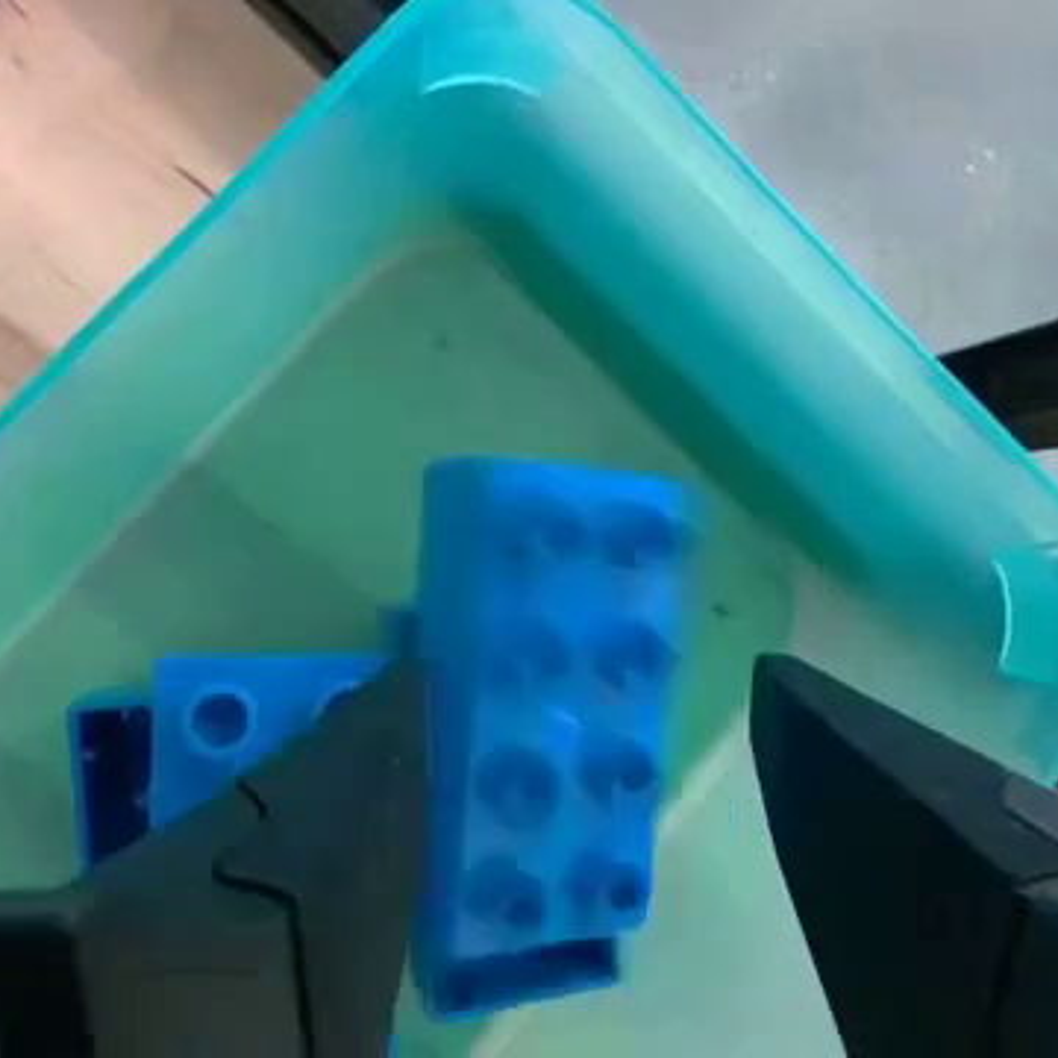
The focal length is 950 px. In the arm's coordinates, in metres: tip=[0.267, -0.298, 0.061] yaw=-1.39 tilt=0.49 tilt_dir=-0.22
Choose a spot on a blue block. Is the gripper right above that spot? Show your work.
Blue block: at (553, 733)
Where the gripper would land: (581, 686)
Offset right in the image ≈ -0.003 m
Offset up in the image ≈ -0.007 m
Image right, in the arm's axes = (cos(yaw), sin(yaw)) = (cos(-1.39), sin(-1.39)) = (0.180, -0.984)
Image up, in the arm's axes = (-sin(yaw), cos(yaw)) = (0.984, 0.180)
Move = offset right × image right + offset up × image up = -0.003 × (0.180, -0.984) + (-0.007) × (0.984, 0.180) = (-0.007, 0.002) m
New position = tip + move = (0.267, -0.298) + (-0.007, 0.002) = (0.260, -0.296) m
Length of the move = √((-0.007)² + 0.002²) = 0.007 m
Lined up (within 0.02 m)? 0.007 < 0.02, so yes
